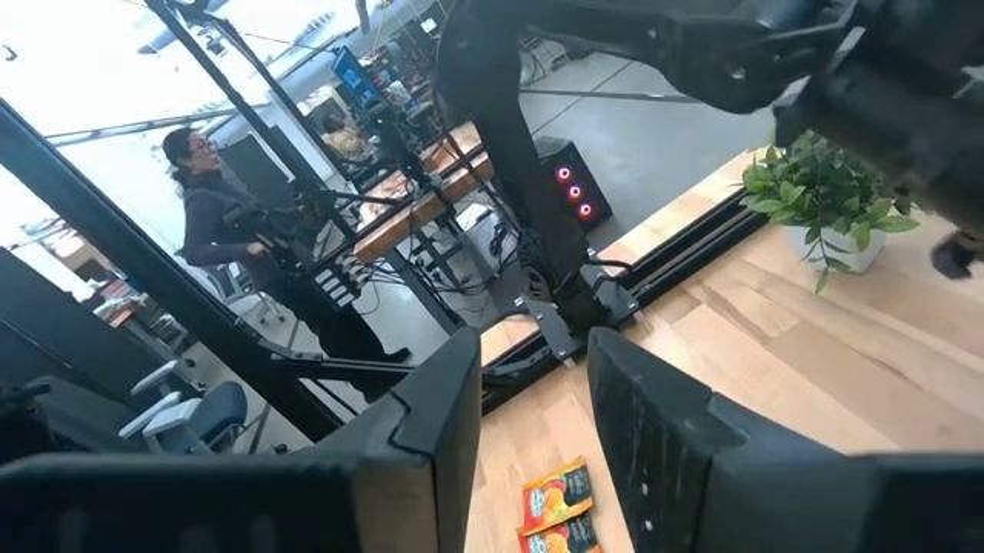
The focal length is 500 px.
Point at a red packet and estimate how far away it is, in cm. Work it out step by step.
Position in the image: (558, 500)
Edges: (523, 509), (589, 482)
Apparent size = √((589 − 523)² + (509 − 482)²) = 71 px
Actual size ≈ 7.5 cm
Distance from the camera = focal length × actual size / apparent size = 500 × 7.5 / 71 = 52.8 cm
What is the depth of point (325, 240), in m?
2.117
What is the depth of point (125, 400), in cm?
252.5
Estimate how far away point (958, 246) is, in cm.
29.2
